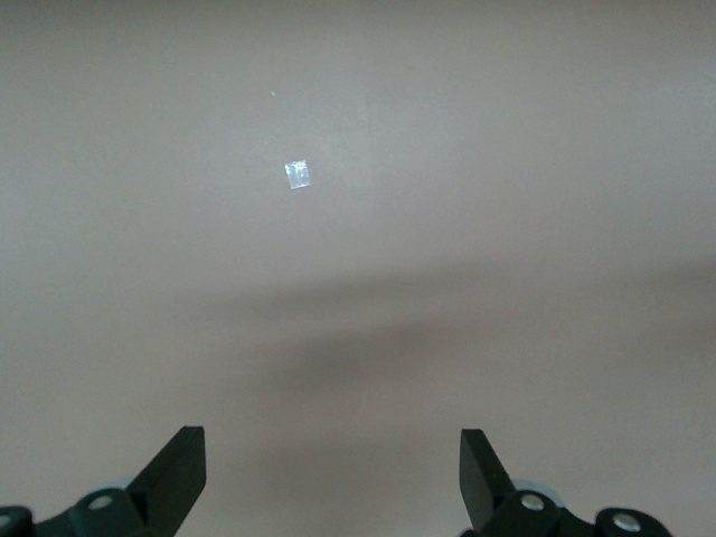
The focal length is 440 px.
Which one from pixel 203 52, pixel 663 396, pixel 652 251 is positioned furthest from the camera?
pixel 663 396

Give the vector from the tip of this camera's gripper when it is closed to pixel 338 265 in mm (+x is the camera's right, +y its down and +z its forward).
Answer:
(-18, -72, 369)

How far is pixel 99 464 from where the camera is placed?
570 millimetres

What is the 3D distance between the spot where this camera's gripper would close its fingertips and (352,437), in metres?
0.439

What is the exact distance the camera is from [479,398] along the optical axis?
1.869 ft

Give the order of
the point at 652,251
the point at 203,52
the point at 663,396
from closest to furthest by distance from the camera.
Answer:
the point at 203,52 < the point at 652,251 < the point at 663,396

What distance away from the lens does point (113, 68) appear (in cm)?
48.5

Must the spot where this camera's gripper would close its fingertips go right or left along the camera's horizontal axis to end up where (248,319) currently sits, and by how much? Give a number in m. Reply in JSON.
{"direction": "left", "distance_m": 0.130}

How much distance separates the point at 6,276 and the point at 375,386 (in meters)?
0.474

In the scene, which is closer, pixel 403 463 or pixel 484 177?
pixel 484 177

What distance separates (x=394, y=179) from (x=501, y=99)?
0.510 ft

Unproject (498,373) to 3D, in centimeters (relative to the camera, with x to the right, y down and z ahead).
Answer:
(17.9, 13.0, 56.4)

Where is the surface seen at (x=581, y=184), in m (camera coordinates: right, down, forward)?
(0.267, -0.109, 0.524)

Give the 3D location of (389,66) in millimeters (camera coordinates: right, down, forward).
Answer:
(32, -237, 494)

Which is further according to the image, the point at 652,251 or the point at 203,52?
the point at 652,251

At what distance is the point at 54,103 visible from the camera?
49.0cm

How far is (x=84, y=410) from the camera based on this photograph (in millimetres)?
556

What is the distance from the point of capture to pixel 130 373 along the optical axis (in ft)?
1.803

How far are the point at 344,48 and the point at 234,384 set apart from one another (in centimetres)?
42.8

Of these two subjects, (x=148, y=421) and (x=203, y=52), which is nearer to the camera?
(x=203, y=52)

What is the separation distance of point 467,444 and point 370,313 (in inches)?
16.04

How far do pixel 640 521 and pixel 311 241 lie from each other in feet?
1.507

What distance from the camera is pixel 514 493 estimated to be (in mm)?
109

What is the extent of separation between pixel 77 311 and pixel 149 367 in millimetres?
110

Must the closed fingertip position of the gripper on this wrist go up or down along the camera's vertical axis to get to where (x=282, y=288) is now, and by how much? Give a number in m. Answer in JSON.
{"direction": "up", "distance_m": 0.044}

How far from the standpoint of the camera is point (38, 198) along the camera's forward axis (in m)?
0.508

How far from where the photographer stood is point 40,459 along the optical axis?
0.567 m
